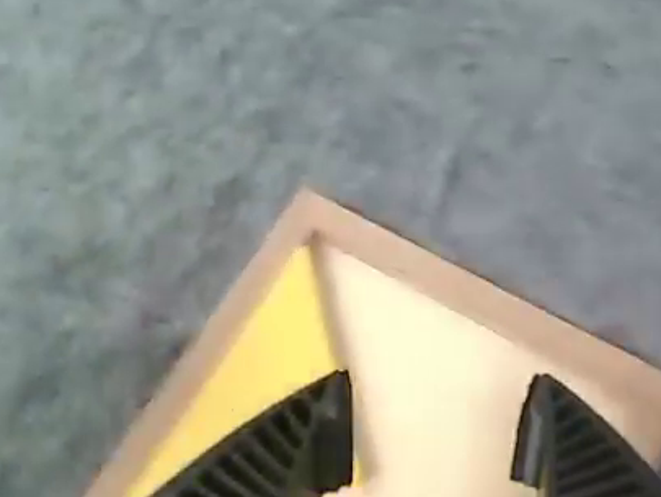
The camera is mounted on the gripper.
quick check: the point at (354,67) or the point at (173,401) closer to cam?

The point at (173,401)

